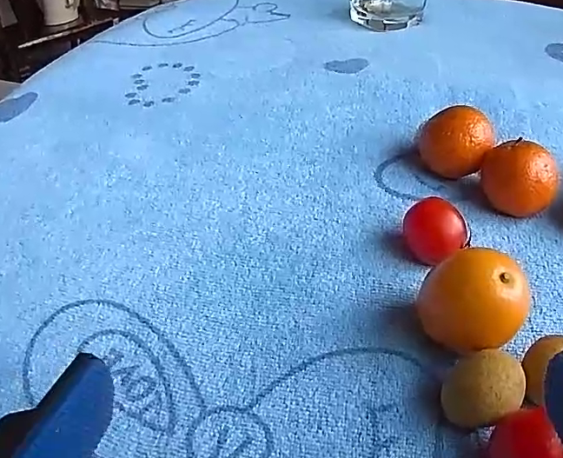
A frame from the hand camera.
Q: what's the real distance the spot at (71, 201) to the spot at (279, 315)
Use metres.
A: Around 0.124 metres, point to point.
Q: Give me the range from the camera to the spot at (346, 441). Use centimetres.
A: The camera is 15.8 centimetres from the spot at (346, 441).
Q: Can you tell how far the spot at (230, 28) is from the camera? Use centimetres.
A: The spot at (230, 28) sits about 43.7 centimetres away.
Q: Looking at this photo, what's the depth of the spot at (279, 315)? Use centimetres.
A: Approximately 20.1 centimetres.
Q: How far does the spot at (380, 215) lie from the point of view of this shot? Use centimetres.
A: 24.4 centimetres.
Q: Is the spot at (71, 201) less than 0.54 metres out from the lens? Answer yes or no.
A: yes
